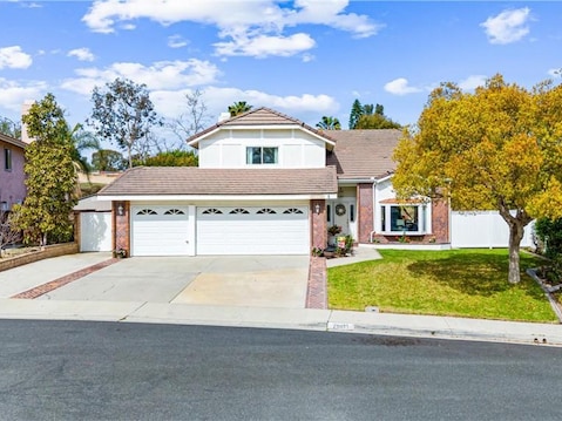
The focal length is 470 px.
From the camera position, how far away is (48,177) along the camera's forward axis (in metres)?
21.5

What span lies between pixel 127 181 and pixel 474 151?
15.6 meters

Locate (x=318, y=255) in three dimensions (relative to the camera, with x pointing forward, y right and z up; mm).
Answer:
(19841, 1607, -1895)

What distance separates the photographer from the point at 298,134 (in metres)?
23.7

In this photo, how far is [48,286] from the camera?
1514cm

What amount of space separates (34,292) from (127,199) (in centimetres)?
697

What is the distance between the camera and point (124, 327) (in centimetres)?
1083

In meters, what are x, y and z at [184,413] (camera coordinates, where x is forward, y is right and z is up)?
(6.24, -1.25, -2.65)

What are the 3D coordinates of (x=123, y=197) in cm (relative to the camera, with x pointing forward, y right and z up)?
(2053, -666, 55)

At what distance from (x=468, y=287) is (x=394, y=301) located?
273cm

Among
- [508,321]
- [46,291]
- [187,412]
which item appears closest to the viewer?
[187,412]

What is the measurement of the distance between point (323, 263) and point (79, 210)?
39.8ft

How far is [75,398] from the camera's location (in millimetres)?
6751

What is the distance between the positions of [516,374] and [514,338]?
2837 millimetres

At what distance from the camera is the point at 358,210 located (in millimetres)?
22955

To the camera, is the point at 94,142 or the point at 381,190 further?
the point at 94,142

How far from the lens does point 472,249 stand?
21203 mm

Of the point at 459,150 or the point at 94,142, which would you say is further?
the point at 94,142

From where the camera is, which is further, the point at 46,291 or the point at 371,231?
the point at 371,231

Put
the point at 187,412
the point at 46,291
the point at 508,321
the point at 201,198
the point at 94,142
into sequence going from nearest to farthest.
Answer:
the point at 187,412 < the point at 508,321 < the point at 46,291 < the point at 201,198 < the point at 94,142

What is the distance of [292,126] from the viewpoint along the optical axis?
23.3 metres

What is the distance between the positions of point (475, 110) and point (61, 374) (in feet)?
35.9

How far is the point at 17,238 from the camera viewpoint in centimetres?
2155
